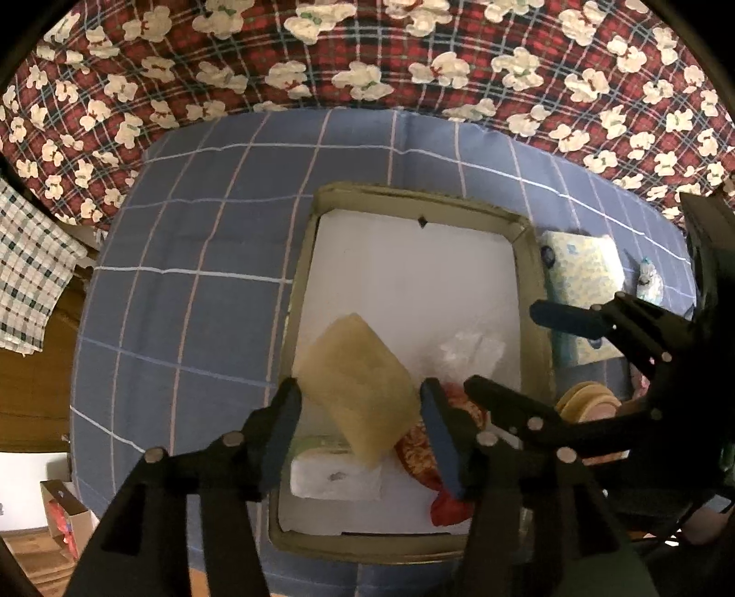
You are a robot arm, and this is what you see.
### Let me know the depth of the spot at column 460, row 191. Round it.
It's 28 centimeters away.

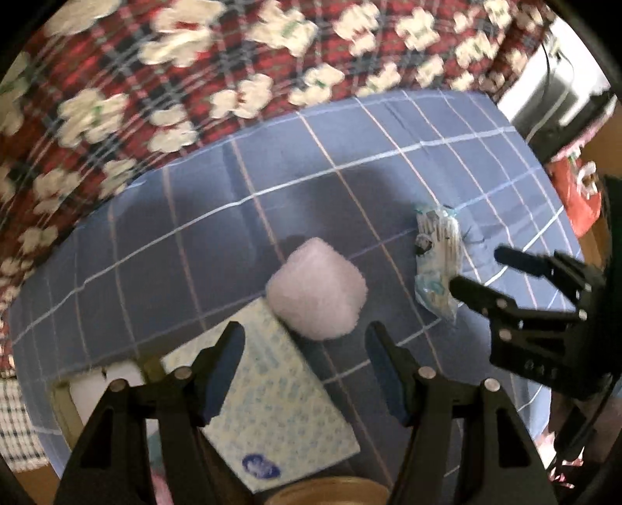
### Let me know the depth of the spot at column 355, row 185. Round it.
It's 23 centimeters away.

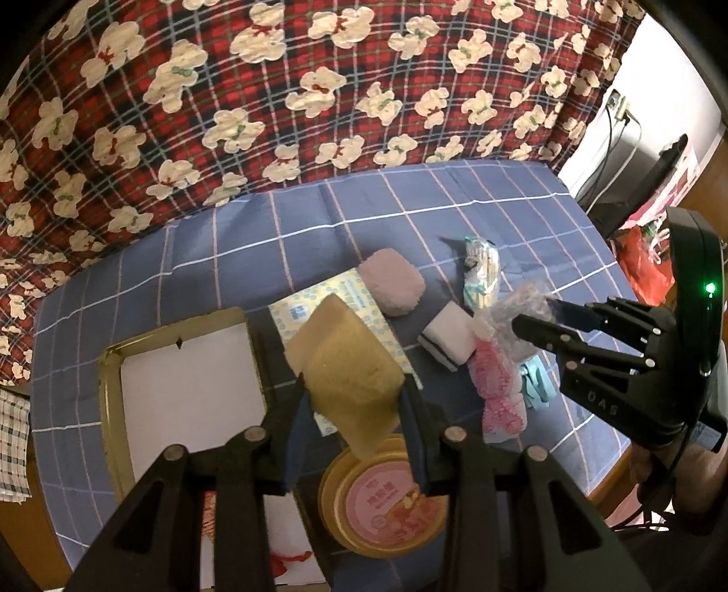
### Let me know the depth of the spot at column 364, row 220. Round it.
It's 37 centimeters away.

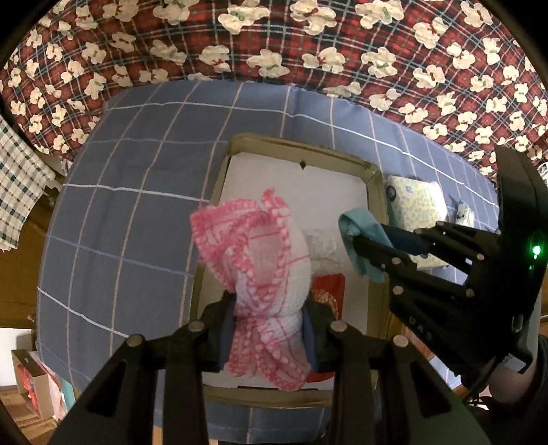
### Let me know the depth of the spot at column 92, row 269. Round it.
It's 20 centimeters away.

